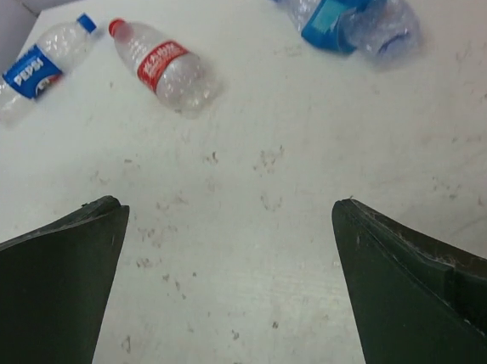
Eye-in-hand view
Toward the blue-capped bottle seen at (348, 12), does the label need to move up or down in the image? Up
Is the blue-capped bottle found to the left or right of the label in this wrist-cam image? Right
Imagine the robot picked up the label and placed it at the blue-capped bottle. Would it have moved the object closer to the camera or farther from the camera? Closer
